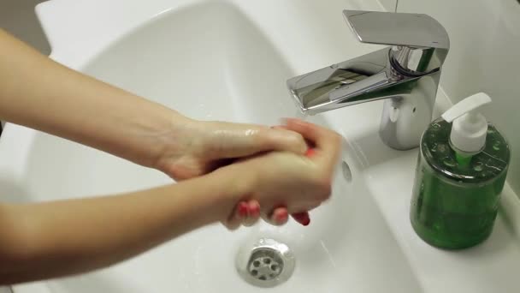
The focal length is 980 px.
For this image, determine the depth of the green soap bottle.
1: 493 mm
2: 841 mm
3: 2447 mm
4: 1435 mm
2
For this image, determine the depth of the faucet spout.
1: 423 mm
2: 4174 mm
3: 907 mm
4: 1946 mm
3
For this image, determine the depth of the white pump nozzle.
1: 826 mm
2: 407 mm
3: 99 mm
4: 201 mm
1
